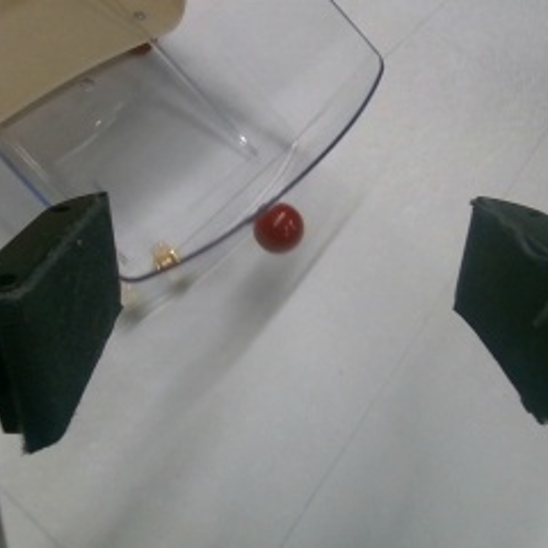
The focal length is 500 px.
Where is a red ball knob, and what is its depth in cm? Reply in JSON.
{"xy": [277, 229], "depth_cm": 16.4}
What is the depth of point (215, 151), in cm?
21.3
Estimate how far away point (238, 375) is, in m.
0.172
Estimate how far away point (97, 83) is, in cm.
21.7
